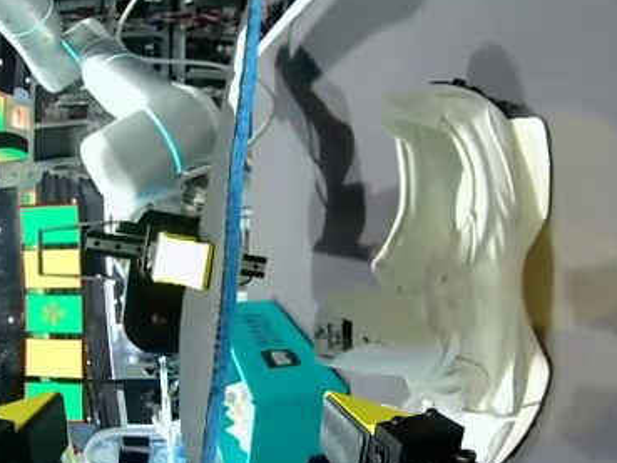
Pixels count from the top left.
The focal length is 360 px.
the point at (114,134) distance from lens ... 352 mm
viewer distance to the point at (206,221) ... 179 mm
camera range to the point at (198,405) ... 128 mm
camera range gap the point at (452,24) over the point at (509,194) ... 93 mm
sensor-to-point at (437,351) distance ... 182 mm
measured depth of the point at (102,134) ... 350 mm
